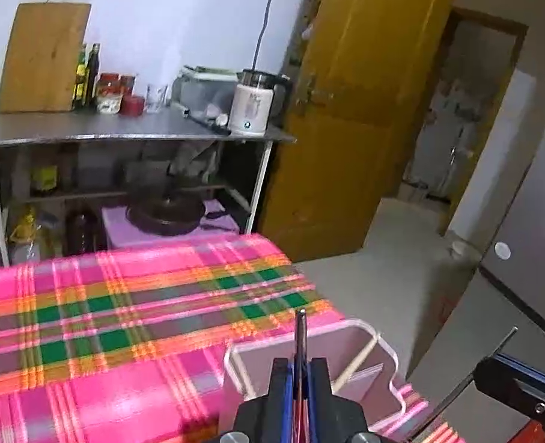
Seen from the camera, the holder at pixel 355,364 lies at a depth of 27.9cm.
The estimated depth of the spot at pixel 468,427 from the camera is 110.4cm.
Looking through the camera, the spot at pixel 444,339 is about 119.7cm away.
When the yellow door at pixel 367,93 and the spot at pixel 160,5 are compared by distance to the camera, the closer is the spot at pixel 160,5.
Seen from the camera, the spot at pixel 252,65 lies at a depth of 169.4cm.
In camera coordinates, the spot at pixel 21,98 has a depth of 114.2cm.
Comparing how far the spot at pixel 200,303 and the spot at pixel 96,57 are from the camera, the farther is the spot at pixel 96,57.
